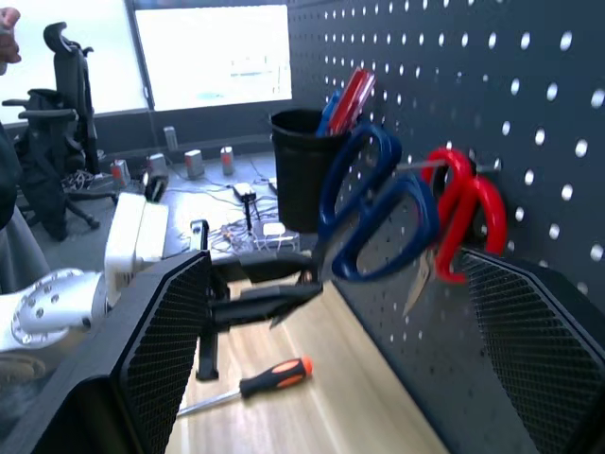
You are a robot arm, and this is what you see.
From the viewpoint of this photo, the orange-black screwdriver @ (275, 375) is 42.1 cm away.
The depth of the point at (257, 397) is 41.8 cm.
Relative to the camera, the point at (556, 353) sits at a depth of 6.8 cm.
